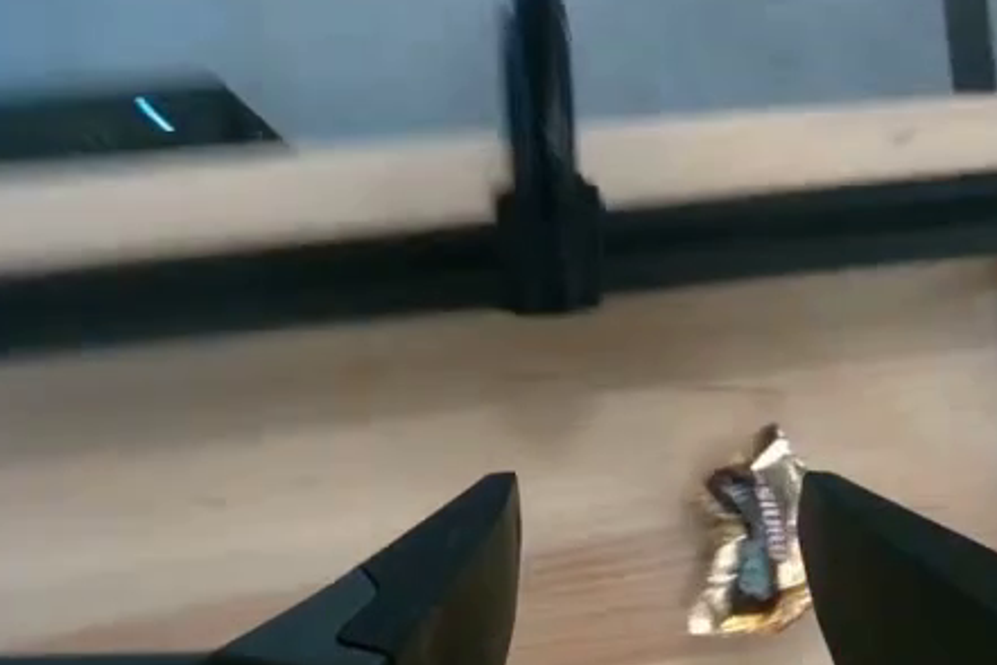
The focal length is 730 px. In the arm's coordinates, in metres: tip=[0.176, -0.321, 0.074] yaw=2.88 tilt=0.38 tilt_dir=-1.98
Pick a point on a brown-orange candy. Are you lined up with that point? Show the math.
Brown-orange candy: pixel (753, 562)
Going straight down, the gripper lands at: (623, 452)
Error right in the image ≈ 0.033 m
Error up in the image ≈ -0.028 m
Image right, in the arm's axes = (cos(yaw), sin(yaw)) = (cos(2.88), sin(2.88)) = (-0.966, 0.259)
Image up, in the arm's axes = (-sin(yaw), cos(yaw)) = (-0.259, -0.966)
Move = error right × image right + error up × image up = 0.033 × (-0.966, 0.259) + (-0.028) × (-0.259, -0.966) = (-0.025, 0.036) m
Goal = tip + move = (0.176, -0.321) + (-0.025, 0.036) = (0.151, -0.285) m
Length of the move = √((-0.025)² + 0.036²) = 0.044 m
Lined up (within 0.02 m)? 0.044 ≥ 0.02, so no
